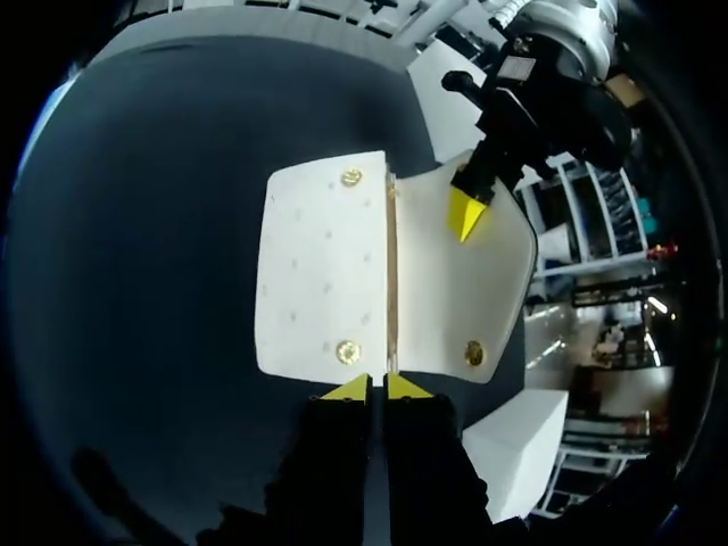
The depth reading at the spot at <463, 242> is 18.1 centimetres.
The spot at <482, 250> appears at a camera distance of 16.8 centimetres.
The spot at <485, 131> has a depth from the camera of 13.7 centimetres.
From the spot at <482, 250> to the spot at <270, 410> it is 28.0 centimetres.
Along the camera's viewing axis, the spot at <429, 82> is 43.8 centimetres out.
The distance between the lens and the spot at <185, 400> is 18.5 centimetres.
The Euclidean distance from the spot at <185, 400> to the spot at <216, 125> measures 36.3 centimetres.
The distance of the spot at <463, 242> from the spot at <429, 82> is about 54.0 centimetres.
